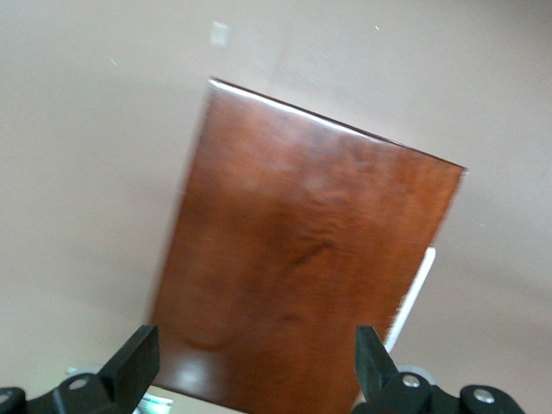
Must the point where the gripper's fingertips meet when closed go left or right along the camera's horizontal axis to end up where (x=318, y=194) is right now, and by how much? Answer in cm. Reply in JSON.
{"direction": "right", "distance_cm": 4.9}

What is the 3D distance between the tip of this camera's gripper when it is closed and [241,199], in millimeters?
182

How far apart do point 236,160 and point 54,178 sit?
392mm

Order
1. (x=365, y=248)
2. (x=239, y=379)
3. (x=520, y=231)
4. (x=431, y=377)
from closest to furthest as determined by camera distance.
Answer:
(x=365, y=248) → (x=239, y=379) → (x=520, y=231) → (x=431, y=377)

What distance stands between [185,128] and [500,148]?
49.4 cm

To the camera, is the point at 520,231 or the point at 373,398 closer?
the point at 373,398

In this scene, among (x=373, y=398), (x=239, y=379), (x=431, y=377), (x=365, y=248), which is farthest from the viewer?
(x=431, y=377)

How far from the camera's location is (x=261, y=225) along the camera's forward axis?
1.098 feet

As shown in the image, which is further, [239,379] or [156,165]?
[156,165]

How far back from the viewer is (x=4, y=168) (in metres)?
0.538

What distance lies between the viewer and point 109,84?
50.6 cm

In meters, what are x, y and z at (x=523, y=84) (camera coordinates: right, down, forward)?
(0.368, -0.189, 0.497)

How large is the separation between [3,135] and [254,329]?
0.508 meters

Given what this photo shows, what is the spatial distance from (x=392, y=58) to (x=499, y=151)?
0.224 metres

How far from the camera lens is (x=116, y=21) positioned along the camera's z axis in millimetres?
485

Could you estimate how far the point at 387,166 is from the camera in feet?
1.050

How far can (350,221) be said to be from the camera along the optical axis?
33.2 cm

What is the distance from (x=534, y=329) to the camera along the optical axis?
586 millimetres

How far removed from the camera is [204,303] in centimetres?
35.5

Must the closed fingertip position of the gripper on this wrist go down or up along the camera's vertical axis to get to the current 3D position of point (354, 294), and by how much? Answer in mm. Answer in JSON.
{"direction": "down", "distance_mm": 25}

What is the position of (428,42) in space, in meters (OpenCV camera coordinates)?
(0.219, -0.246, 0.485)

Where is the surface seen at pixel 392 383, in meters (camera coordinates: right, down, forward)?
(0.036, 0.055, 0.106)

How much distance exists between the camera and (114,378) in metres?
0.114

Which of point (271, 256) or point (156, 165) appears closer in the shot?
point (271, 256)

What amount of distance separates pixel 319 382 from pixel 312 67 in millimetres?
425

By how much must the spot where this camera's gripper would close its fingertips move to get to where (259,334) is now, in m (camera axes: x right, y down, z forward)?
(-0.011, 0.072, 0.198)

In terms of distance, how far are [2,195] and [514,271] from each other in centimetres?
86.8
